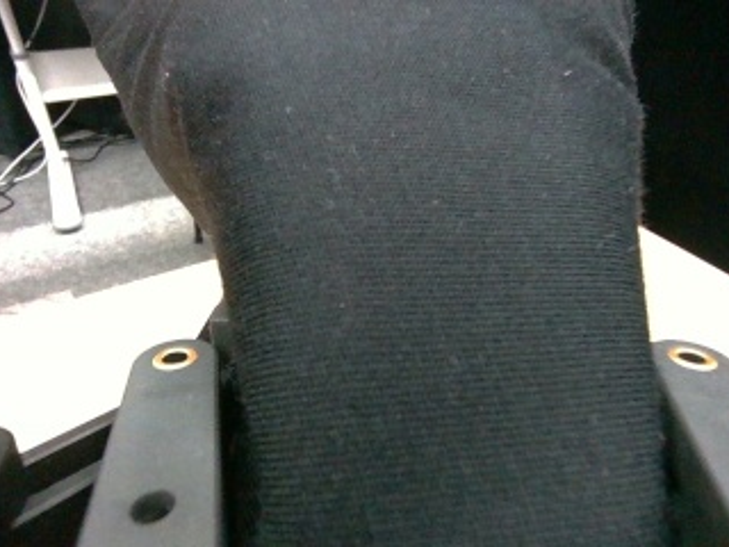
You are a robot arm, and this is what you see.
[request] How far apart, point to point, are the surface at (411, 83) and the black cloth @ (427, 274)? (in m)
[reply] 0.03 m
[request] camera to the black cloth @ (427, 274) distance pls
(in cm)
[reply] 6 cm
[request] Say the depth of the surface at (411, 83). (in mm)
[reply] 69 mm
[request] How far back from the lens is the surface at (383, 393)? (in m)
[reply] 0.06 m
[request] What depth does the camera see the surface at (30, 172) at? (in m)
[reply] 1.71 m
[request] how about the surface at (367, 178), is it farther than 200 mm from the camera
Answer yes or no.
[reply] No
